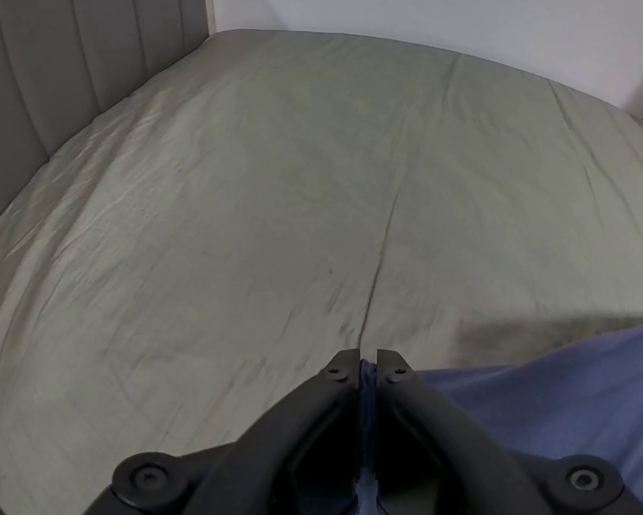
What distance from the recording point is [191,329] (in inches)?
9.24

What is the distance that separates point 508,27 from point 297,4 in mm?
606

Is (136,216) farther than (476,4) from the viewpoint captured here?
No

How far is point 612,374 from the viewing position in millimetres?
149

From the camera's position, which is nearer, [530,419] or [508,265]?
[530,419]

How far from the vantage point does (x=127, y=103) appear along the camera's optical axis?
46.9 cm

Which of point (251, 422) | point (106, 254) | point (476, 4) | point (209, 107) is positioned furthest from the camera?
point (476, 4)

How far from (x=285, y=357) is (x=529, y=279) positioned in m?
0.236

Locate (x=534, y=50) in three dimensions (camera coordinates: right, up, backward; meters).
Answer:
(0.596, 0.586, -0.588)

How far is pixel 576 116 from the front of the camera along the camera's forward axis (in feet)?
1.559

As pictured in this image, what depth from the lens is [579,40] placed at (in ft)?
1.658

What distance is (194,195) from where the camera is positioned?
12.51 inches

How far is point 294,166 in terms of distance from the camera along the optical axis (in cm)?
34.3

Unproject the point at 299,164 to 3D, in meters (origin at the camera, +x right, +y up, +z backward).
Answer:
(-0.028, 0.107, -0.346)

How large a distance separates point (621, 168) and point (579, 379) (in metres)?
0.506

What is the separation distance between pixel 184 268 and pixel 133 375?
105mm

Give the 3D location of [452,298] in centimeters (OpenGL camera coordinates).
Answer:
(11.1, -3.7, -24.7)

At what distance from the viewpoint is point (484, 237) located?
0.928 ft

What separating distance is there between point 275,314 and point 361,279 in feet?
0.253

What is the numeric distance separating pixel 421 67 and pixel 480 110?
20.1 centimetres

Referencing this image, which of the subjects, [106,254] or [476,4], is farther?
[476,4]

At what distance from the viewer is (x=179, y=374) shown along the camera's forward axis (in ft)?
0.700

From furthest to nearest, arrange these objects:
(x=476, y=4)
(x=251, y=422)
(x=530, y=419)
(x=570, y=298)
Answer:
(x=476, y=4) > (x=570, y=298) > (x=251, y=422) > (x=530, y=419)
